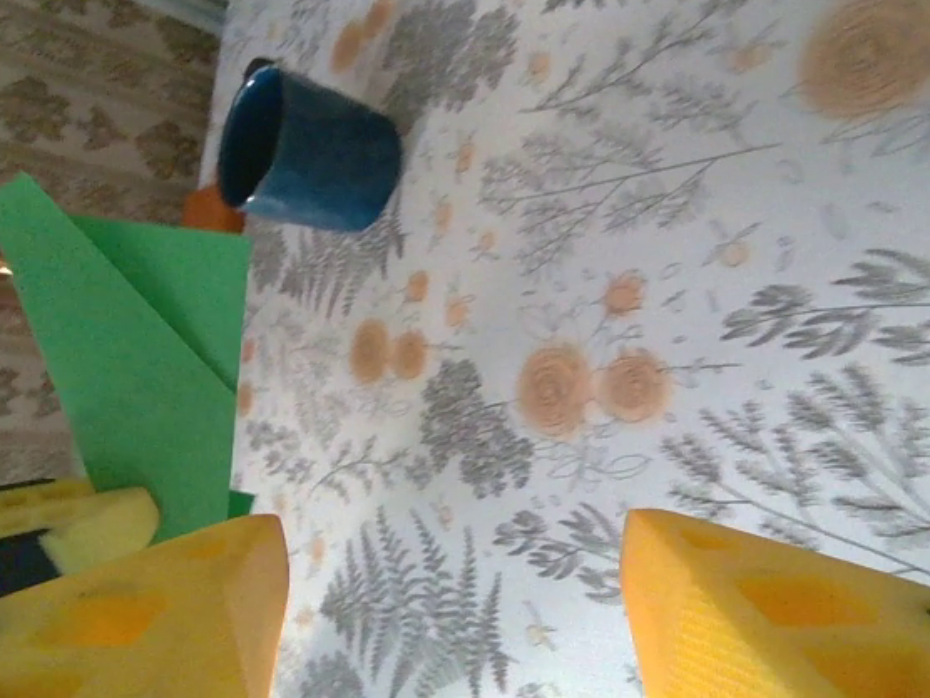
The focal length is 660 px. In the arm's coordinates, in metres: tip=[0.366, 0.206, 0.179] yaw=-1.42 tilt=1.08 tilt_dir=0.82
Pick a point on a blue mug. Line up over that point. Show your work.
Blue mug: pixel (310, 158)
Spot straight below the gripper: (863, 518)
Gap right in the picture ≈ -0.216 m
Gap up in the picture ≈ 0.194 m
Picture right, in the arm's axes = (cos(yaw), sin(yaw)) = (cos(-1.42), sin(-1.42)) = (0.150, -0.989)
Picture up, in the arm's axes = (-sin(yaw), cos(yaw)) = (0.989, 0.150)
Move = gap right × picture right + gap up × picture up = -0.216 × (0.150, -0.989) + 0.194 × (0.989, 0.150) = (0.159, 0.243) m
Target = tip + move = (0.366, 0.206) + (0.159, 0.243) = (0.525, 0.449) m
Length of the move = √(0.159² + 0.243²) = 0.290 m
Lined up before the move (within 0.02 m)? 0.290 ≥ 0.02, so no
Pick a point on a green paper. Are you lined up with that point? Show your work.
Green paper: pixel (149, 409)
Spot straight below the gripper: (863, 518)
Gap right in the picture ≈ -0.158 m
Gap up in the picture ≈ 0.039 m
Picture right, in the arm's axes = (cos(yaw), sin(yaw)) = (cos(-1.42), sin(-1.42)) = (0.150, -0.989)
Picture up, in the arm's axes = (-sin(yaw), cos(yaw)) = (0.989, 0.150)
Move = gap right × picture right + gap up × picture up = -0.158 × (0.150, -0.989) + 0.039 × (0.989, 0.150) = (0.015, 0.162) m
Target = tip + move = (0.366, 0.206) + (0.015, 0.162) = (0.381, 0.368) m
Length of the move = √(0.015² + 0.162²) = 0.163 m
Lined up (within 0.02 m)? 0.163 ≥ 0.02, so no
